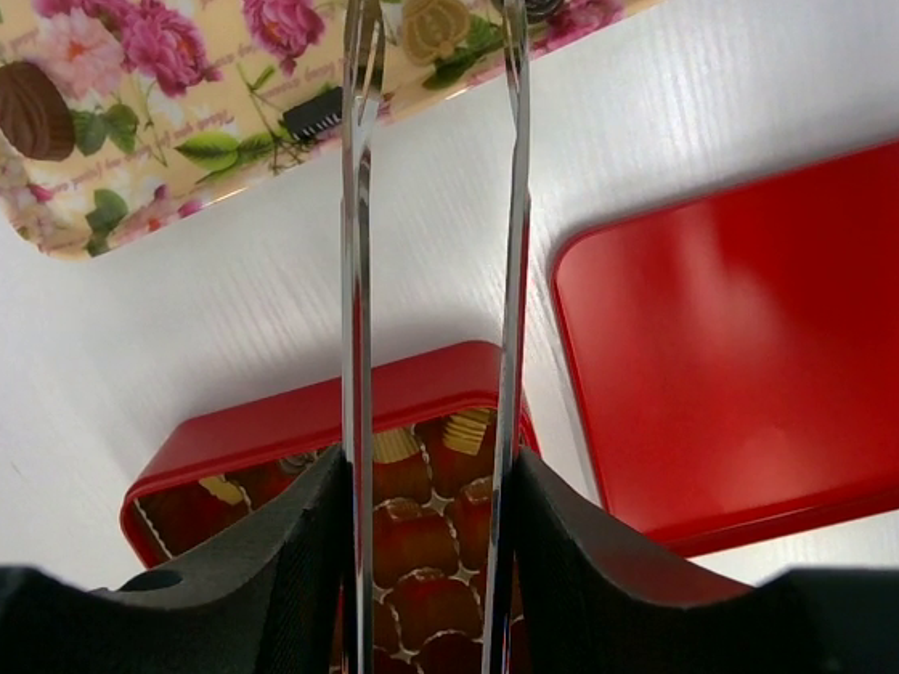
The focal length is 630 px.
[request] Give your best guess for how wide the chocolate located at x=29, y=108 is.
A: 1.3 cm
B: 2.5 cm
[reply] B
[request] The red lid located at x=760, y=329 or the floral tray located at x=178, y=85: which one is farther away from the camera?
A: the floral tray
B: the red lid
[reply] B
